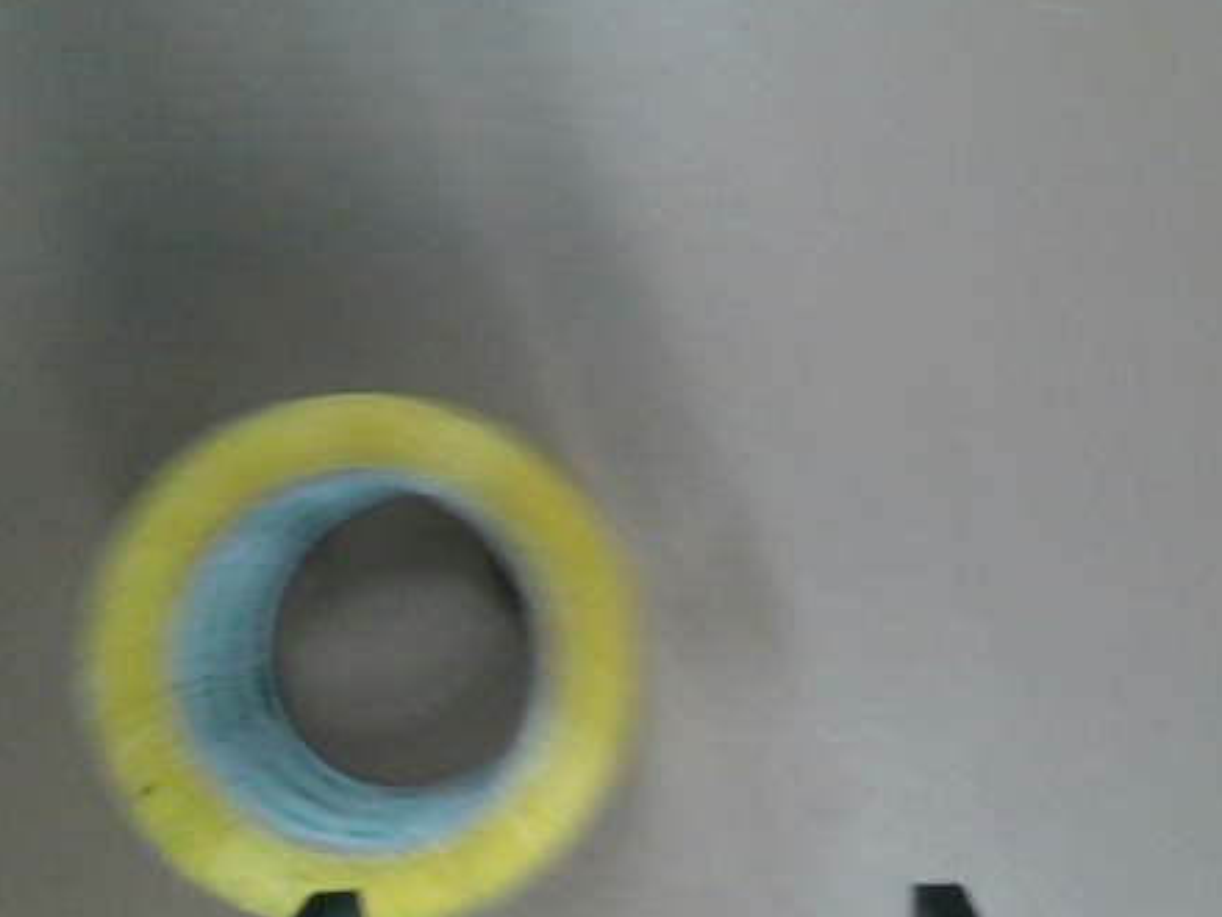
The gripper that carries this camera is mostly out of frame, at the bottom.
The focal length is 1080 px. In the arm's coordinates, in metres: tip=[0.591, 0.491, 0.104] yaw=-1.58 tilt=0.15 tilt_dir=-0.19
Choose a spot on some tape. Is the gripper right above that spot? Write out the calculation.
Tape: at (356, 662)
Going straight down, the gripper lands at: (654, 776)
Gap right in the image ≈ -0.071 m
Gap up in the image ≈ 0.030 m
Image right, in the arm's axes = (cos(yaw), sin(yaw)) = (cos(-1.58), sin(-1.58)) = (-0.009, -1.000)
Image up, in the arm's axes = (-sin(yaw), cos(yaw)) = (1.000, -0.009)
Move = gap right * image right + gap up * image up = -0.071 * (-0.009, -1.000) + 0.030 * (1.000, -0.009) = (0.031, 0.071) m
Target = tip + move = (0.591, 0.491) + (0.031, 0.071) = (0.622, 0.562) m
Distance to move = sqrt(0.031^2 + 0.071^2) = 0.077 m
Lined up (within 0.02 m)? 0.077 >= 0.02, so no
